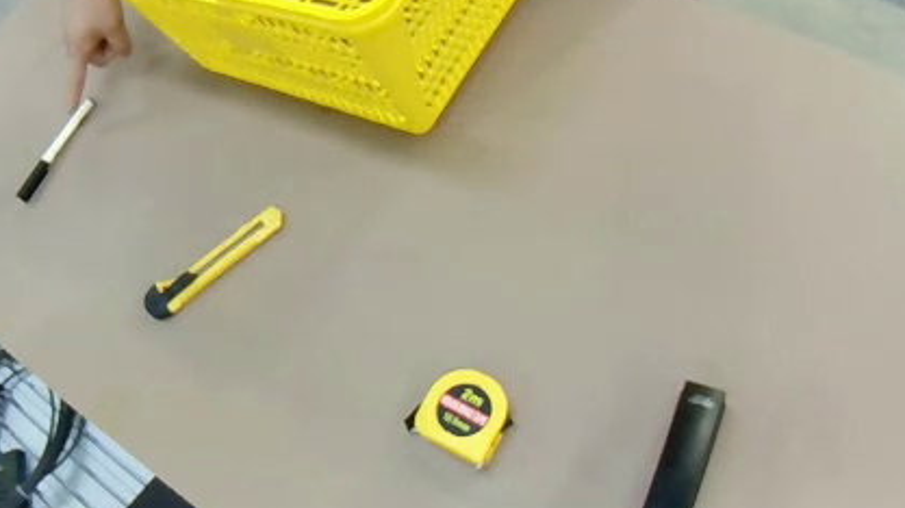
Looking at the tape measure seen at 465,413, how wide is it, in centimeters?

Around 6.0 centimeters, I'd say.

